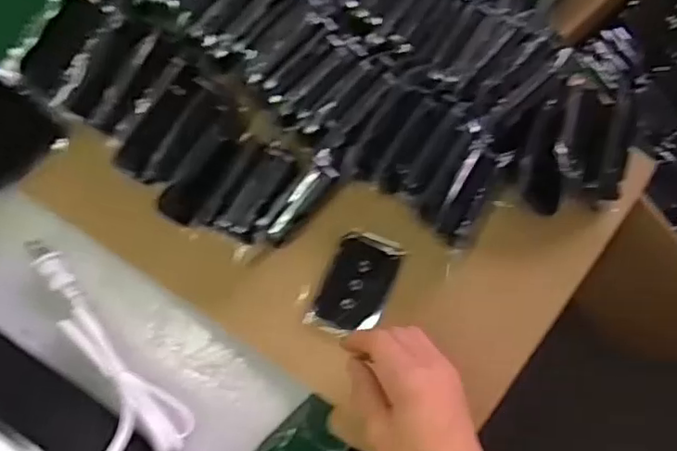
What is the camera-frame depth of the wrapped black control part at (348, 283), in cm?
54.0
